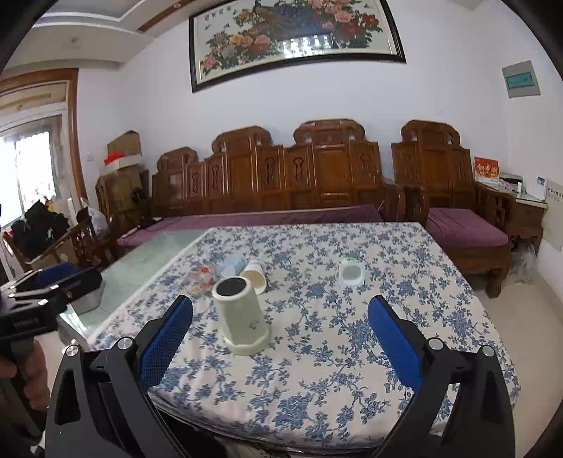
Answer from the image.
| point [374, 401] z distance from camera (cm) | 23.7 |
| real distance point [231, 153] to point [274, 233] (cm) | 107.7 |
| closer to viewer point [201, 162] vs point [274, 233] | point [274, 233] |
| farther object (point [231, 153] | point [224, 327]) | point [231, 153] |
| estimated 3D distance, point [241, 418] to point [224, 327] (cm) | 16.8 |
| point [241, 418]/point [387, 255] farther from lens | point [387, 255] |
